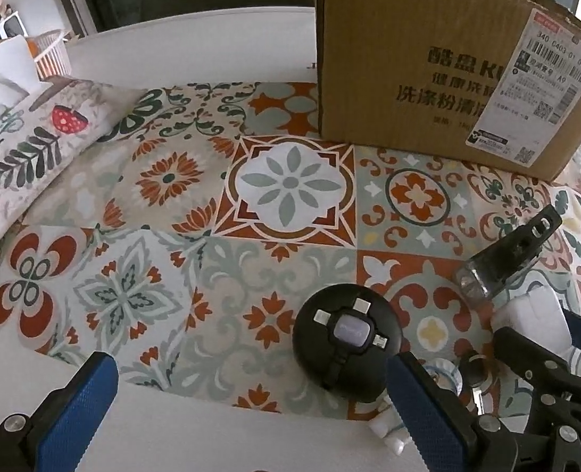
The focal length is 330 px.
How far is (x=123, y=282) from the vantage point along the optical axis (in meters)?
0.188

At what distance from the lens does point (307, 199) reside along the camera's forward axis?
0.723ft

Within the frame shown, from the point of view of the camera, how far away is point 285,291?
0.184m

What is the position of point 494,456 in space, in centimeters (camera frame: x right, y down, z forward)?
(5.0, 4.9, 5.2)

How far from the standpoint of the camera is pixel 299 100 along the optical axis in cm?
28.9

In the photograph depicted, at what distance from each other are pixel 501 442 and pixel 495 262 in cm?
13.4

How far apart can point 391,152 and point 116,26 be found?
68.64 inches

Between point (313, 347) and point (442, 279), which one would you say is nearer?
point (313, 347)

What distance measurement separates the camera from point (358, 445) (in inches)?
5.39

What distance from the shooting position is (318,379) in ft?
0.455

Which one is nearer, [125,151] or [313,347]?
[313,347]

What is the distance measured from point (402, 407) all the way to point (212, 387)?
0.101m

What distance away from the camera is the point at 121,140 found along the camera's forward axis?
0.268m

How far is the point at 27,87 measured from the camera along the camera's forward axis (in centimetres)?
20.5

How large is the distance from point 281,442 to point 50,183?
0.289 m

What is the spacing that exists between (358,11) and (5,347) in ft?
1.055

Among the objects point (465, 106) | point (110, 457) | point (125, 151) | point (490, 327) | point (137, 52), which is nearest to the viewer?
point (110, 457)

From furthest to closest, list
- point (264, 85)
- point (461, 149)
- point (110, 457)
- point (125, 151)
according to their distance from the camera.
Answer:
1. point (264, 85)
2. point (125, 151)
3. point (461, 149)
4. point (110, 457)

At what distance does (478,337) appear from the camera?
0.166m

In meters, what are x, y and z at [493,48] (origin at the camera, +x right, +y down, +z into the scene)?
(0.131, -0.120, 0.152)

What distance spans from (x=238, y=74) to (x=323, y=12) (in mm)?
187

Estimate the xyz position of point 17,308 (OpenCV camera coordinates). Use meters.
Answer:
(-0.200, 0.050, 0.175)

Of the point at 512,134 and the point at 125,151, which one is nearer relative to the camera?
the point at 512,134
